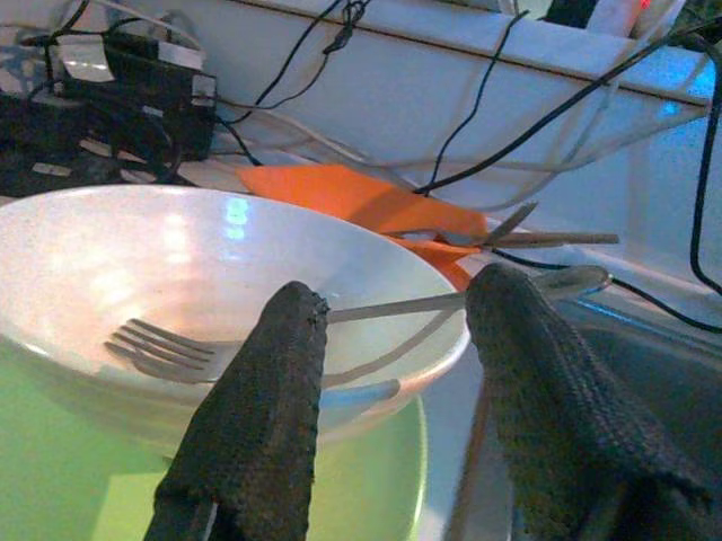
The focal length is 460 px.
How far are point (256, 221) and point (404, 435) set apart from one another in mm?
118

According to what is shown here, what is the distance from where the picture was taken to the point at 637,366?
0.41m

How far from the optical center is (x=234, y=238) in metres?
0.21

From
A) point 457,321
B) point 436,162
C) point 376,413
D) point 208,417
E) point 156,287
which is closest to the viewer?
point 208,417

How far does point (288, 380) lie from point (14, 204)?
5.55 inches

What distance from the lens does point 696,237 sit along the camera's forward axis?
15.21 inches

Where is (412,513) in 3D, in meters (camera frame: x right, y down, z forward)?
(0.017, 0.081, 0.150)

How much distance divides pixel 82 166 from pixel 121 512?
0.32 meters

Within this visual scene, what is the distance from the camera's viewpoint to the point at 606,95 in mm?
426

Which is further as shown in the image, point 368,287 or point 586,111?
point 586,111

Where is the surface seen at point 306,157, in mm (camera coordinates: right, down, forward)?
(-70, -143, 564)

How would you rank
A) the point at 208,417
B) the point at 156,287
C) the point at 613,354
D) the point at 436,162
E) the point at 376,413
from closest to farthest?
the point at 208,417
the point at 376,413
the point at 156,287
the point at 613,354
the point at 436,162

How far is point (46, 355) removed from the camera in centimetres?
9.3

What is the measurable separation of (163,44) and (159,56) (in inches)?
0.56

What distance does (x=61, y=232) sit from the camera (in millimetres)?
163

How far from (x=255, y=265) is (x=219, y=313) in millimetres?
28

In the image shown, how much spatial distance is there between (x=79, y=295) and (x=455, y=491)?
16.4cm

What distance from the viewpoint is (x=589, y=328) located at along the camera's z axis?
0.40 meters

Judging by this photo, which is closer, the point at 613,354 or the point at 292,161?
the point at 613,354

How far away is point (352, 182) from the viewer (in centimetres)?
42.6

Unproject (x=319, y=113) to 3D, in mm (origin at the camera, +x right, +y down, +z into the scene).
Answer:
(-52, -194, 552)

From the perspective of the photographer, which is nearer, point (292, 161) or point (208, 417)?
point (208, 417)

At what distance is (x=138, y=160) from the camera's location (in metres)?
0.47
